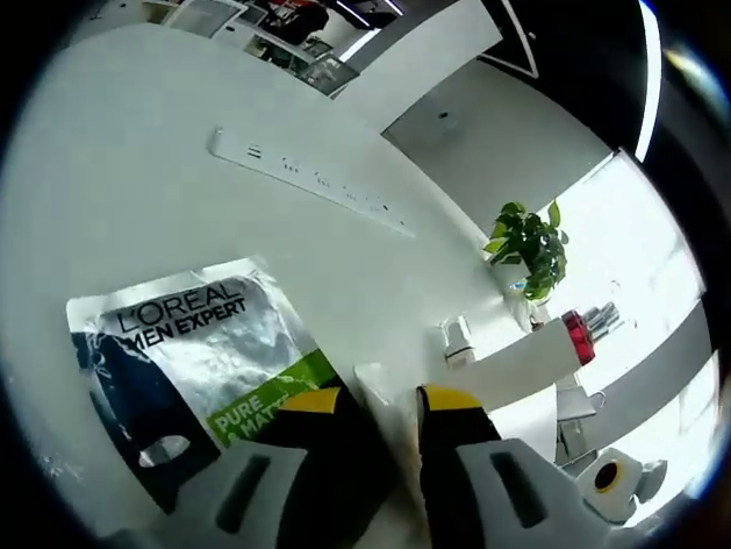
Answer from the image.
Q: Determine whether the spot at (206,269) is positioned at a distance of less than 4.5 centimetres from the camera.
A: no
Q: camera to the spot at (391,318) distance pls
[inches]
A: 8.0 inches
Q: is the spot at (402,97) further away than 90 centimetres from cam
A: yes
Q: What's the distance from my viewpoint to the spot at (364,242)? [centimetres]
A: 24.6 centimetres
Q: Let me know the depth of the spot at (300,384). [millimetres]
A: 110 millimetres
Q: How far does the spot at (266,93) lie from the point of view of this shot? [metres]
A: 0.309 metres
